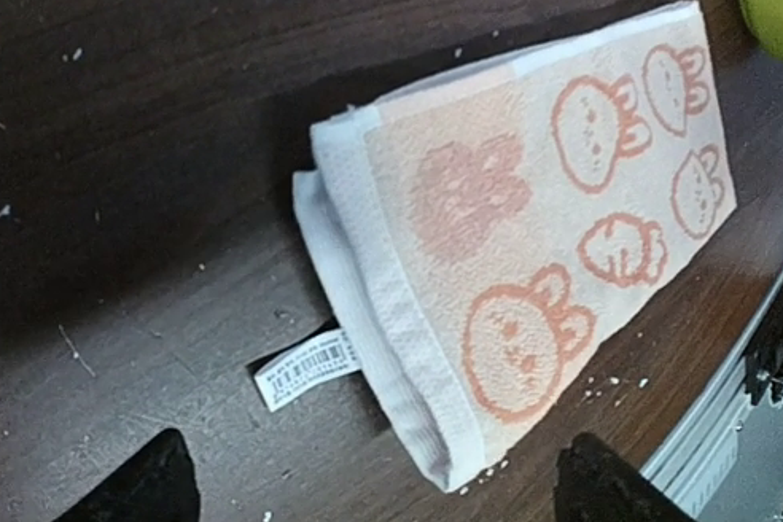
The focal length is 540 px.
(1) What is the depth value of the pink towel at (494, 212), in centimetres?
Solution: 18.3 cm
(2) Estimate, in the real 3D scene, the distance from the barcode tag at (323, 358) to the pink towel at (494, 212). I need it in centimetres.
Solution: 7.6 cm
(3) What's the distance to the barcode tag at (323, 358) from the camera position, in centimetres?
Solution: 16.8 cm
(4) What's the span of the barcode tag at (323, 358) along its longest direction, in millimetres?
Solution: 33 mm
